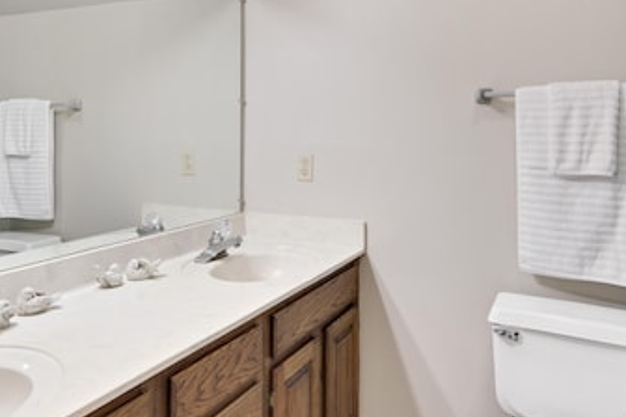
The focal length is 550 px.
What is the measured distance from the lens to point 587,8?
71.7 inches

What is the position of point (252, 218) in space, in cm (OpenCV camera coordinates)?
(-27, 4, 239)

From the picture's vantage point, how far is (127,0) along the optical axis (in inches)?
72.8

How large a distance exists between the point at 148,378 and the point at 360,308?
1284 mm

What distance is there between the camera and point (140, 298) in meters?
1.50

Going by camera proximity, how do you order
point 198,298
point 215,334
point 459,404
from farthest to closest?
point 459,404 → point 198,298 → point 215,334

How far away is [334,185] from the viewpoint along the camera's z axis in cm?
223

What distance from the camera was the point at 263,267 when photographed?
2.11 metres

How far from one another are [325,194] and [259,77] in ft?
1.87

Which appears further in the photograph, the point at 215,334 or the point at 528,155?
the point at 528,155

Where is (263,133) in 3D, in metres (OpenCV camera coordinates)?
(-0.21, -0.33, 2.33)

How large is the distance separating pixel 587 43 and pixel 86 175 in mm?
1690

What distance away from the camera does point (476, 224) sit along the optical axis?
80.2 inches

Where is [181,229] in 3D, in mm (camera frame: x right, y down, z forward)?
(-498, 76, 2071)

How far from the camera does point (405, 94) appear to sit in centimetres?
207

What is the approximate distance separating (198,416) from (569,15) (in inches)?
65.4

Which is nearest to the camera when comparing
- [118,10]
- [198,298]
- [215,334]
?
[215,334]

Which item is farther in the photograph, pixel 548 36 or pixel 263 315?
pixel 548 36

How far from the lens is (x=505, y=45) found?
6.33 ft

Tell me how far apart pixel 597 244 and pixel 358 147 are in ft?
2.85

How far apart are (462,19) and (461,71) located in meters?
0.19

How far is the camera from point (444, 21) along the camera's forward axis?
199 cm

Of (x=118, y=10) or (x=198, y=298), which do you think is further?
(x=118, y=10)
